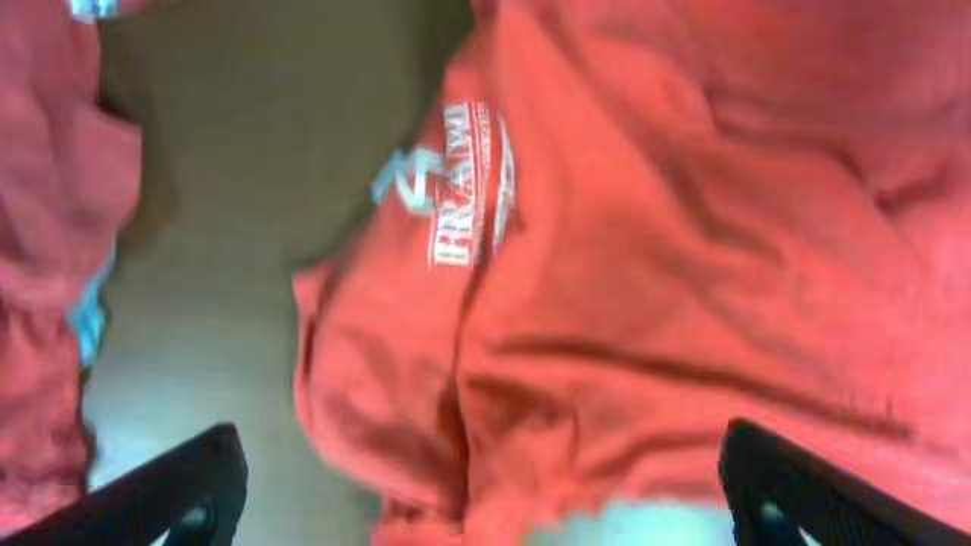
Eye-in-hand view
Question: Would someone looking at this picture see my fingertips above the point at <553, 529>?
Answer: Yes.

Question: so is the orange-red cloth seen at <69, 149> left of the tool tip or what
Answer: yes

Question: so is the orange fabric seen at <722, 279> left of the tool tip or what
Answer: no

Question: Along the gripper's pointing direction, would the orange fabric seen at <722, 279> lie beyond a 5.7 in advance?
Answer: yes

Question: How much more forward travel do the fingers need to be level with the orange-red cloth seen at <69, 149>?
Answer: Approx. 22.2 cm.

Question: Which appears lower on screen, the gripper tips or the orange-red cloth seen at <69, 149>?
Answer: The gripper tips.

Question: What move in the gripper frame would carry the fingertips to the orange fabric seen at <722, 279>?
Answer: 17.4 cm right, then 9.1 cm down, then 25.3 cm forward.

